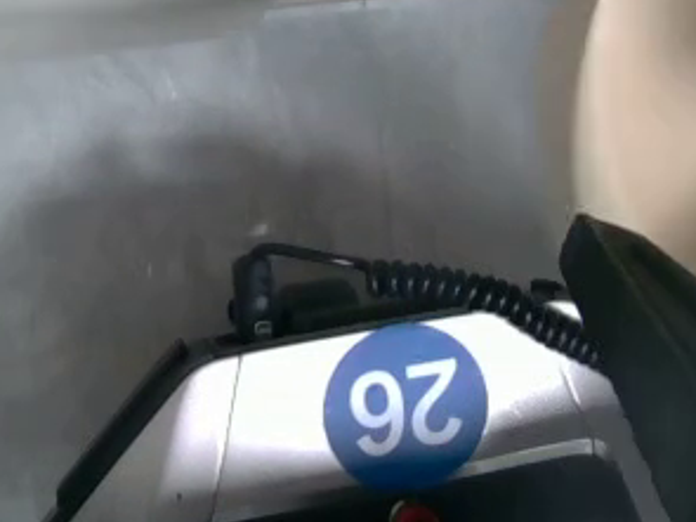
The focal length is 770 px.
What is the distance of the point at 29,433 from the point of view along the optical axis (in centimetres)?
61.7

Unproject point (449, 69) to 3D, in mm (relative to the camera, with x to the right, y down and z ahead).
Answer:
(86, -168, 704)

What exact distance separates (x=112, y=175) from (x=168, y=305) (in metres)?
0.120

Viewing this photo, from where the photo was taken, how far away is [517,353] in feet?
1.523

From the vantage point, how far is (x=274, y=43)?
0.652m

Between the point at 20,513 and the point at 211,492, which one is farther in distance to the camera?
the point at 20,513

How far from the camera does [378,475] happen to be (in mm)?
447

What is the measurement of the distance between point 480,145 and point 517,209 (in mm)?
70

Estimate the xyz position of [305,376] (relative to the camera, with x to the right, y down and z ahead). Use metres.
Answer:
(-0.025, 0.065, 0.429)

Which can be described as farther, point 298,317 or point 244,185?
point 244,185

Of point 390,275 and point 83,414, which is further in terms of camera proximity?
point 83,414

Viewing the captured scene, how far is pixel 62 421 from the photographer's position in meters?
0.625

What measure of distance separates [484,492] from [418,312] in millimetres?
118

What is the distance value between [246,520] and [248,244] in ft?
0.926

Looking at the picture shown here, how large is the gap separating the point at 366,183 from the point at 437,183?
0.067 metres

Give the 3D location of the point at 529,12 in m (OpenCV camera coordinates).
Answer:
(0.159, -0.222, 0.726)

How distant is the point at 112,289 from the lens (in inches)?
24.68

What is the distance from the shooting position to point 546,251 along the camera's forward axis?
2.470ft

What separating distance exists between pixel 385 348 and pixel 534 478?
131 millimetres

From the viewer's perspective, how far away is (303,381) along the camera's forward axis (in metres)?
0.429

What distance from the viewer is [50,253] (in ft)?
1.994
